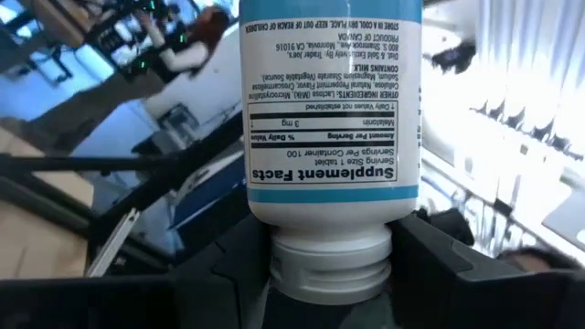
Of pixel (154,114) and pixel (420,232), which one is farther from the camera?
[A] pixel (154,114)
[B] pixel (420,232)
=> A
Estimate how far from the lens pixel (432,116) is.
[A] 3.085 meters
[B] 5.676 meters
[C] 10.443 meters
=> A
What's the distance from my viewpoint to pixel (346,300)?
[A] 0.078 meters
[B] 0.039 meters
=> A
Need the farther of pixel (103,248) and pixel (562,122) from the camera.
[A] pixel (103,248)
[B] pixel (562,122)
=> B
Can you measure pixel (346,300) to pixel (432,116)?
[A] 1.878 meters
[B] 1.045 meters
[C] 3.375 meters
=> C
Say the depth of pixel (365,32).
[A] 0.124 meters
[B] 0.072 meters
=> B
